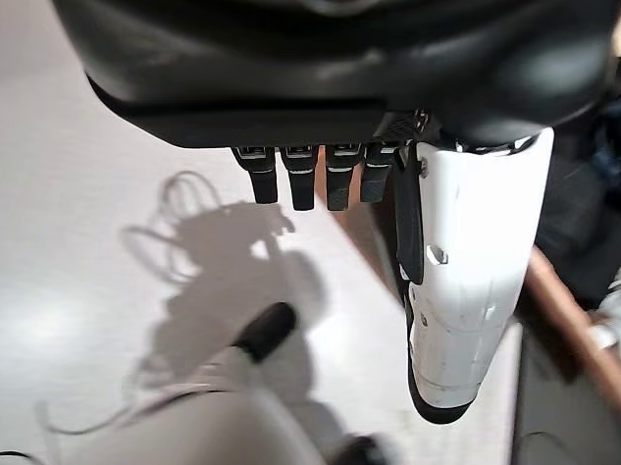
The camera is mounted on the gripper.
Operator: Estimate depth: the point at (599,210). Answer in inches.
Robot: 12.3 inches.
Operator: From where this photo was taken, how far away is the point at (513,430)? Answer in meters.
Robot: 0.590 meters.
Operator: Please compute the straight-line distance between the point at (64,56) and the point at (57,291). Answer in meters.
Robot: 0.404 meters.
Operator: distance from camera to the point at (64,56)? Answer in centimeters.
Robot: 55.4 centimeters.
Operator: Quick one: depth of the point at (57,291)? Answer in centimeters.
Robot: 50.2 centimeters.
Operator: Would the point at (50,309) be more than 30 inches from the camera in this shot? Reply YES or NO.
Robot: NO.
